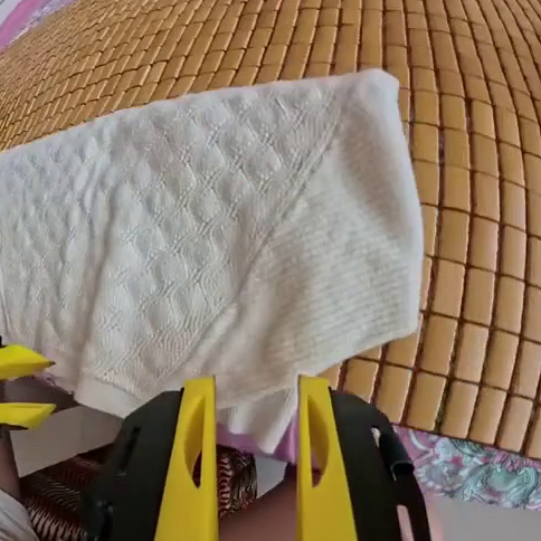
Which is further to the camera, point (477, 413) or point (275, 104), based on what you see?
point (275, 104)

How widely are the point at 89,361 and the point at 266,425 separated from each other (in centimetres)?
16.8

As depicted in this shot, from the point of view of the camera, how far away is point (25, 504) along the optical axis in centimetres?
26.6

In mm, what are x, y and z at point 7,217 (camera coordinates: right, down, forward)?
(-326, -95, 329)

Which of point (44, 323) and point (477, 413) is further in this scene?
point (44, 323)

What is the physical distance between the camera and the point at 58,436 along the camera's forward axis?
0.831 metres

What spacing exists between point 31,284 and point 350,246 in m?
0.315

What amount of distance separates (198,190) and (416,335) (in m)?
0.195

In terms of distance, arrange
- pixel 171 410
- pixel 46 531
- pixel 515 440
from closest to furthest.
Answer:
1. pixel 171 410
2. pixel 515 440
3. pixel 46 531

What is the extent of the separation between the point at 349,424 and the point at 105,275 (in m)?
0.243

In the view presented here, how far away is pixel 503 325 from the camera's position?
0.184 m

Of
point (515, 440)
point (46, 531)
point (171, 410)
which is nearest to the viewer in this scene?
point (171, 410)

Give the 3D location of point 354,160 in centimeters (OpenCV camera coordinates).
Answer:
(6.1, -8.4, 23.3)

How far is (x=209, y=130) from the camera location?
270 millimetres

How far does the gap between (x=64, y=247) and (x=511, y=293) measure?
15.04 inches

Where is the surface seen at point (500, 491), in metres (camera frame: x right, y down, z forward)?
(0.187, 0.153, 0.167)

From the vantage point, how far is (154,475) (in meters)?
0.063

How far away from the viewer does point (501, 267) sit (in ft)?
0.632

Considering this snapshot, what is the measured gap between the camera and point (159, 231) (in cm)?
25.5

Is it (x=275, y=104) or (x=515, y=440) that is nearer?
(x=515, y=440)

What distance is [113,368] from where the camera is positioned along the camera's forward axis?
0.237m

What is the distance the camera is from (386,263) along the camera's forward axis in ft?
0.671

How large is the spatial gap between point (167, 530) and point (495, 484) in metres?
0.251
